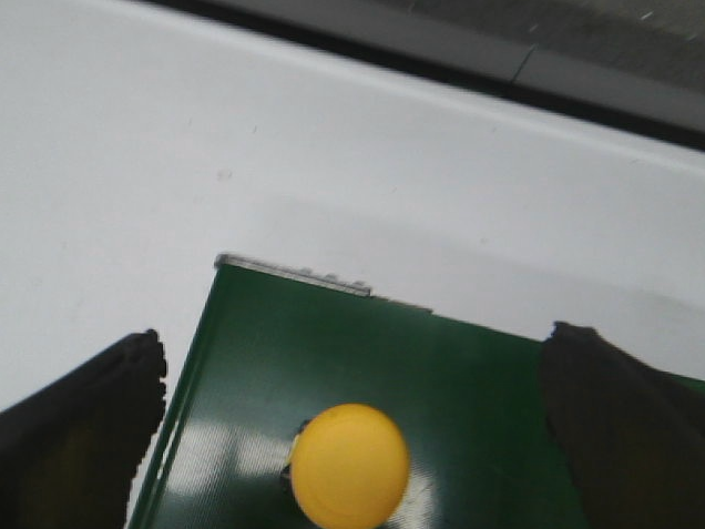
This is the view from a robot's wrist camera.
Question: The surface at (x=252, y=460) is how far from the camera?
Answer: Roughly 238 mm

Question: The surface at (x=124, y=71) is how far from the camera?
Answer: Roughly 377 mm

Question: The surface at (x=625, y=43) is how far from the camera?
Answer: Roughly 334 mm

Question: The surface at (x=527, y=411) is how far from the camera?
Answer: Roughly 257 mm

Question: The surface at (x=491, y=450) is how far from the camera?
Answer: Roughly 249 mm

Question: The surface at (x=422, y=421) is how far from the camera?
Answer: Roughly 251 mm

